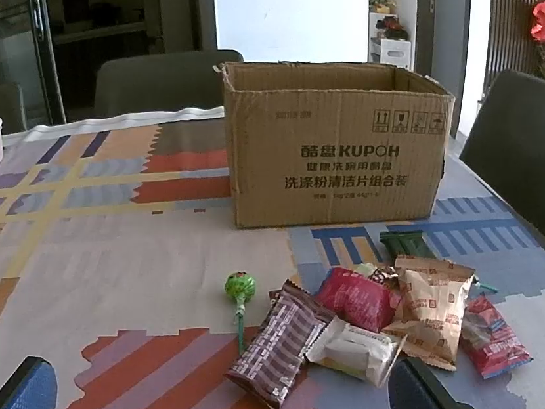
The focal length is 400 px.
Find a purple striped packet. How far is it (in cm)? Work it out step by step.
Location: (268, 366)
Opposite edges: (258, 332), (304, 360)
Apparent size = √((304 − 258)² + (360 − 332)²) = 54 px
Actual size ≈ 3.8 cm
Depth = focal length × actual size / apparent size = 400 × 3.8 / 54 = 28.1 cm
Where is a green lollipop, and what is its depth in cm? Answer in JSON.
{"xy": [239, 286], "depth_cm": 32.6}
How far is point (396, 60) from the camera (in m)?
3.16
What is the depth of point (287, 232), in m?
0.42
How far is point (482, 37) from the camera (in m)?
1.97
